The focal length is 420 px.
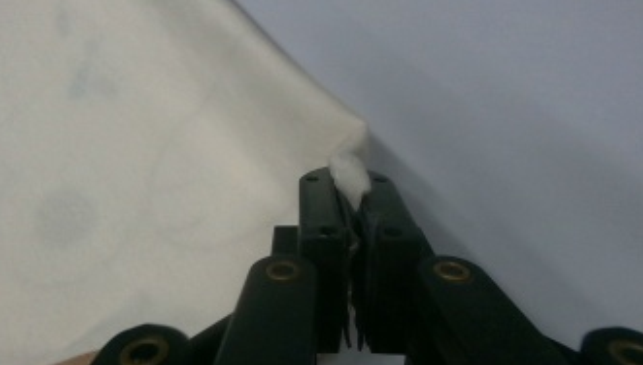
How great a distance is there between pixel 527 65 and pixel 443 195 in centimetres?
6.0

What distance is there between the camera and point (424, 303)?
6.8 cm

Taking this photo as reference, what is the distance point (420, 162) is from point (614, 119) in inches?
2.51

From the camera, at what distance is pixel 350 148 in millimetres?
124

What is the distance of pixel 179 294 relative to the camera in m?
0.106

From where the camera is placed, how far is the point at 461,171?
5.32 inches

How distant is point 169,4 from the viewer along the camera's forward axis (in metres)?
0.171

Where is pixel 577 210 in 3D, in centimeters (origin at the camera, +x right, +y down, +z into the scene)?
(7.5, 0.8, 12.8)

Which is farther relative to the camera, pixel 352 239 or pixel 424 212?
pixel 424 212

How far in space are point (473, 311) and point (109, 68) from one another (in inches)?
6.33

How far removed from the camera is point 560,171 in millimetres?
133

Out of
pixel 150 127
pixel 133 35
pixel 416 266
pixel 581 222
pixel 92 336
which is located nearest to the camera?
pixel 416 266

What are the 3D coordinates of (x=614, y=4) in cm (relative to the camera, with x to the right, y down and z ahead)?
(10.7, -6.5, 15.9)

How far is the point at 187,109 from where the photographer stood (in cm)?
14.6

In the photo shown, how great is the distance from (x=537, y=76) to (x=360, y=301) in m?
0.110

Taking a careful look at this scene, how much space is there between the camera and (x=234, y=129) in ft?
0.444

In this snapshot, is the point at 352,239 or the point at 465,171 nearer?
the point at 352,239

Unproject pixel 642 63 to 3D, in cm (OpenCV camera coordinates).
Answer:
(10.9, -4.1, 14.8)

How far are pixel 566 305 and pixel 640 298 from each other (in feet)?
0.063

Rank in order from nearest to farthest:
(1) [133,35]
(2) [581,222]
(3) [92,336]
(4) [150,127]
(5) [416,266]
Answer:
(5) [416,266], (3) [92,336], (2) [581,222], (4) [150,127], (1) [133,35]

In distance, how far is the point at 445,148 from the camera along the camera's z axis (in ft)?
0.457

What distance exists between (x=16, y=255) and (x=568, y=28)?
20.2cm
